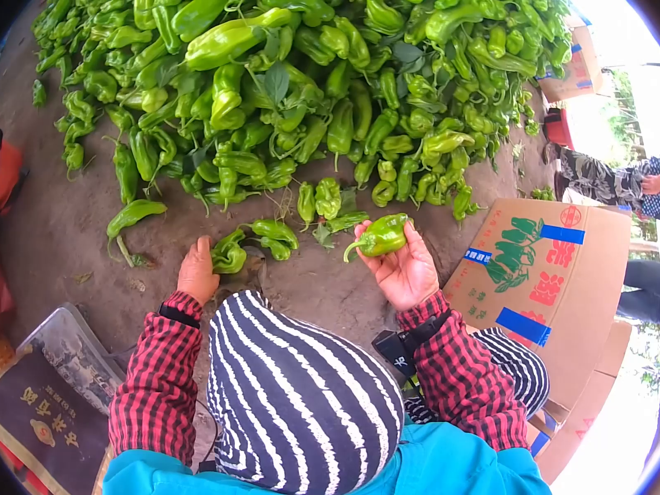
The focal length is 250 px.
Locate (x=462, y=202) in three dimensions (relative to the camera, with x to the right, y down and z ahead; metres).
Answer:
(0.364, -0.124, 0.624)

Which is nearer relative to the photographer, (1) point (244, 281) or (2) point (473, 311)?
(1) point (244, 281)

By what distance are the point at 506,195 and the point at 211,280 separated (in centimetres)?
97.9

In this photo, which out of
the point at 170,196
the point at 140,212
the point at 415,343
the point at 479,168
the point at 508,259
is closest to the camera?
the point at 415,343

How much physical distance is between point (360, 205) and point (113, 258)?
0.557m

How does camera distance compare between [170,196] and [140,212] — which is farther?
[170,196]

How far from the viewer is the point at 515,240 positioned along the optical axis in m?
0.575

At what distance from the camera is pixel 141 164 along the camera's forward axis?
0.333 metres

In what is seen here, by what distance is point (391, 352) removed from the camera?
0.297m

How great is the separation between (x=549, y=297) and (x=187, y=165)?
2.617 feet

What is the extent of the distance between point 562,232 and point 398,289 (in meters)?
0.549

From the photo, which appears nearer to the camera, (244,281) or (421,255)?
(421,255)

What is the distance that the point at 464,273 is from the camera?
0.667 metres

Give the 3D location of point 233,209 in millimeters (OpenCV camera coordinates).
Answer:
(-198, -79, 489)

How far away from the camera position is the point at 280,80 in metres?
0.309

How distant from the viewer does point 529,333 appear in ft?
1.333

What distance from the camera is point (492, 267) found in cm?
59.7

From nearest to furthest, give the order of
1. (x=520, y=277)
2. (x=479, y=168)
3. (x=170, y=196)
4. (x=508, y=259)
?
1. (x=170, y=196)
2. (x=520, y=277)
3. (x=508, y=259)
4. (x=479, y=168)

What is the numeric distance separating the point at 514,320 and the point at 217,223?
27.23 inches

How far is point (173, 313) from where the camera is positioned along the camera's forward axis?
315 mm

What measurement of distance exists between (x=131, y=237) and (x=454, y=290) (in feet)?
2.650

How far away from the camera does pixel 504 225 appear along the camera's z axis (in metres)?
0.643

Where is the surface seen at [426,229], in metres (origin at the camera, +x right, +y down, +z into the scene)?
(0.273, -0.052, 0.682)
